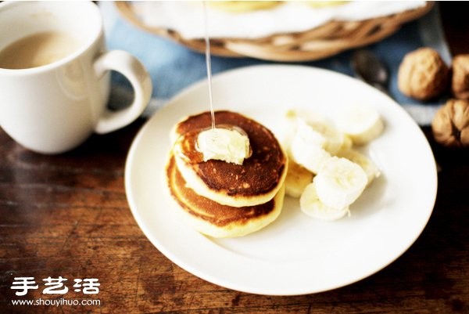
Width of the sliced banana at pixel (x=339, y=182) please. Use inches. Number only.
1.4
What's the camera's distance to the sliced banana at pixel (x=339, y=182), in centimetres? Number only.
49.8
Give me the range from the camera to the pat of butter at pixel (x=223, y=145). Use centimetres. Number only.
49.8
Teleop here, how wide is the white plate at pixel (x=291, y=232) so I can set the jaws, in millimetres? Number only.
223
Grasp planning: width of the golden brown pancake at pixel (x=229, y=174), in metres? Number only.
0.079
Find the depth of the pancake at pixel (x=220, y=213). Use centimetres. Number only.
48.9
